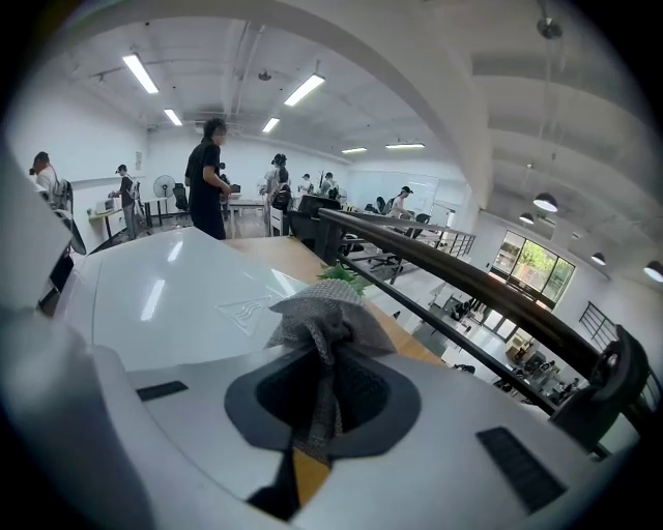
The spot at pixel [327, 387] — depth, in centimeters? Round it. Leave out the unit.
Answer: 10
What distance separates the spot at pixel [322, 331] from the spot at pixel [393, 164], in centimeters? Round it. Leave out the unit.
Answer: 633
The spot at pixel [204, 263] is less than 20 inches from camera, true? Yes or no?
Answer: yes
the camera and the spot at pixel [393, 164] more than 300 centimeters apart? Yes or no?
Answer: yes
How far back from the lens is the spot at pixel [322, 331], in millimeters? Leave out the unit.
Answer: 98
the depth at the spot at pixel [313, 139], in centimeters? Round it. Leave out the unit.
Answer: 501
